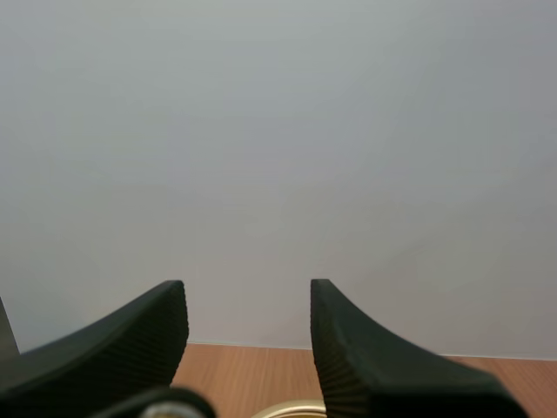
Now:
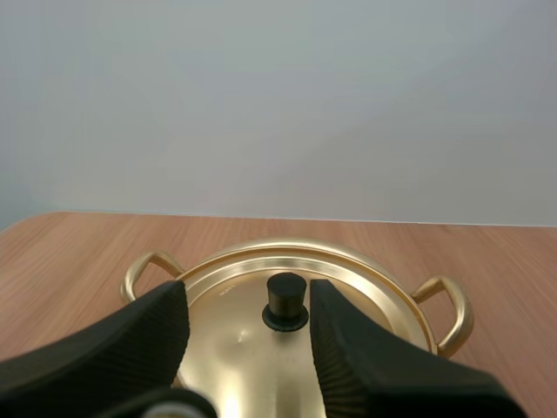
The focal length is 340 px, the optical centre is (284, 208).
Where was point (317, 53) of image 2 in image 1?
[333, 218]
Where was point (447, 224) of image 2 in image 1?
[463, 356]
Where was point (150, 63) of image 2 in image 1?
[192, 224]
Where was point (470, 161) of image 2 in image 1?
[479, 302]
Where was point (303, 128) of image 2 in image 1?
[322, 275]
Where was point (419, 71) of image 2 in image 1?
[424, 231]
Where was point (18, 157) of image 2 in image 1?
[74, 293]
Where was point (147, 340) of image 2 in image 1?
on the gripper
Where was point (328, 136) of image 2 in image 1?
[345, 281]
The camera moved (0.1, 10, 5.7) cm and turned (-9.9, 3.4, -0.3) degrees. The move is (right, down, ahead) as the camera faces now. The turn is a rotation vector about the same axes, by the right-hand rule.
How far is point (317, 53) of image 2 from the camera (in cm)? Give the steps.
Same point in image 1: (333, 218)
Lens distortion: small
Corrected for the turn = (333, 218) rotated by (9.9, -3.4, 0.3) degrees = (313, 159)
Shift in y = 159 - 53 = 106 px
Pixels from centre = 159 - 208 = -49 px
Depth = (focal length × move down - pixels from centre × move ahead) / shift = (340 × 10 - (-49) × 5.7) / 106 = (3400 - (-279.3)) / 106 = 3679.3 / 106 = 34.7 cm
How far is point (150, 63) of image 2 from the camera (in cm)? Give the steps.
Same point in image 1: (192, 224)
Lens distortion: small
Corrected for the turn = (192, 224) rotated by (9.9, -3.4, 0.3) degrees = (169, 164)
Shift in y = 164 - 63 = 101 px
Pixels from centre = 164 - 208 = -44 px
Depth = (focal length × move down - pixels from centre × move ahead) / shift = (340 × 10 - (-44) × 5.7) / 101 = (3400 - (-250.8)) / 101 = 3650.8 / 101 = 36.1 cm
